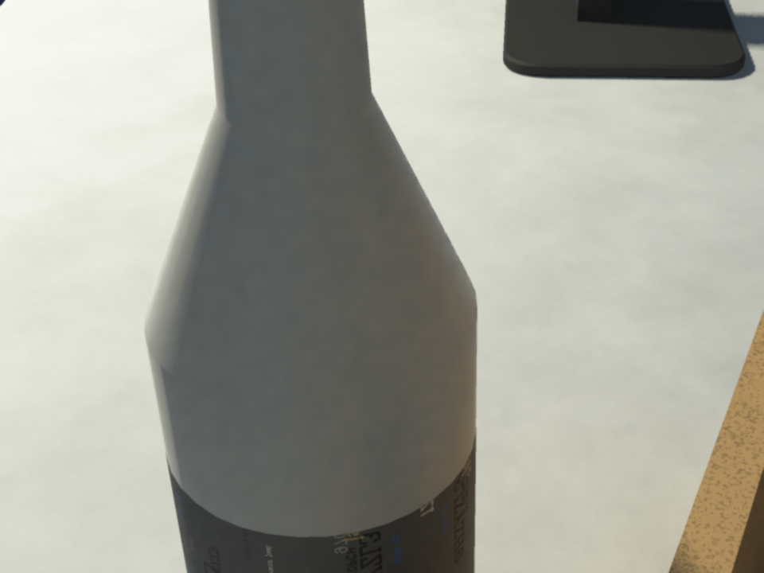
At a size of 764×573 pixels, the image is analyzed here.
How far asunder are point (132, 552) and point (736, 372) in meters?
0.281

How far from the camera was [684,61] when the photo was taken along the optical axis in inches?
32.20

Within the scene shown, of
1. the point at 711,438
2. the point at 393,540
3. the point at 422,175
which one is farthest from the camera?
the point at 422,175

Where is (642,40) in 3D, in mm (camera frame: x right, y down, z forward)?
(189, -178, 852)

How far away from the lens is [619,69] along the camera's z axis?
2.686 feet

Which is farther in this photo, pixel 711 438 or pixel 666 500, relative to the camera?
pixel 711 438

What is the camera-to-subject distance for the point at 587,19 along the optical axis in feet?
2.908

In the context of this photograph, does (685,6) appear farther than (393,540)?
Yes

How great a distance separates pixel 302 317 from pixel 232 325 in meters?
0.015

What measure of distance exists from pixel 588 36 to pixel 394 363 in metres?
0.670

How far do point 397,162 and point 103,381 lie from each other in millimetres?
344

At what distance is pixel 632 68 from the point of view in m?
0.817

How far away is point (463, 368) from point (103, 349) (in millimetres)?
351

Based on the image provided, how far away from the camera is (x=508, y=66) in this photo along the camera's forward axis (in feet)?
2.749

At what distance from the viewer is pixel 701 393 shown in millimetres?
530

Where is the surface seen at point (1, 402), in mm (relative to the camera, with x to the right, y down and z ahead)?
(-175, 53, 543)

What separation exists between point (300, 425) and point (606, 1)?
705 millimetres

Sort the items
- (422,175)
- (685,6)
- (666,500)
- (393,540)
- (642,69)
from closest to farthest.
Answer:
1. (393,540)
2. (666,500)
3. (422,175)
4. (642,69)
5. (685,6)

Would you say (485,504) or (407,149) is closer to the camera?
(485,504)

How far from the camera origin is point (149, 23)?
94.4 cm

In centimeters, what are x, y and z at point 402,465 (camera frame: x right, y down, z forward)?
(0.4, 3.9, 25.4)

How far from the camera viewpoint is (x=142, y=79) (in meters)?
0.849

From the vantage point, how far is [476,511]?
0.473m
